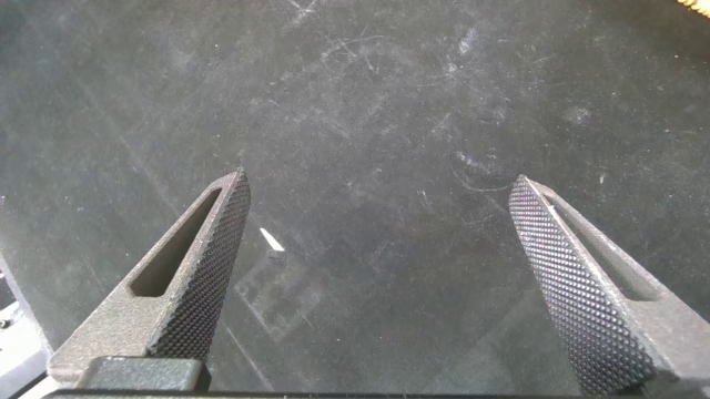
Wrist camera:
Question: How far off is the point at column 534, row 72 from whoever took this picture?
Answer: It's about 21.7 cm away.

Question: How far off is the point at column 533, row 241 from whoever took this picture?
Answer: It's about 11.1 cm away.

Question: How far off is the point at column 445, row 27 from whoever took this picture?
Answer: It's about 23.4 cm away.

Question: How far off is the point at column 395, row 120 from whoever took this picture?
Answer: It's about 23.4 cm away.

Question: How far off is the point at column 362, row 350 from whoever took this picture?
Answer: It's about 21.9 cm away.

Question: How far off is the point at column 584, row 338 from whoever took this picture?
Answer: It's about 8.5 cm away.

